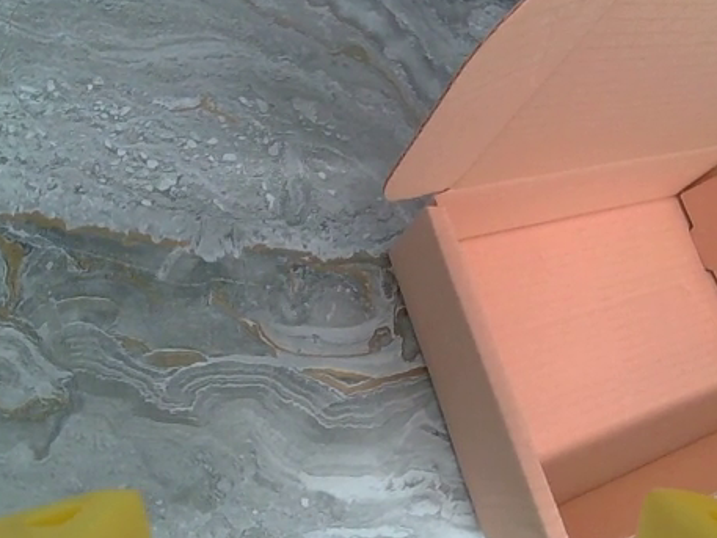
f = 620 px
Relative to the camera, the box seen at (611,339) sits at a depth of 23.6 centimeters.
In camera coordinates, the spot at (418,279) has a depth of 19.6 centimeters.
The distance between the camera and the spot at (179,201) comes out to 19.8 centimeters.
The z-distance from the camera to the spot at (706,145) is 22.2 centimeters.
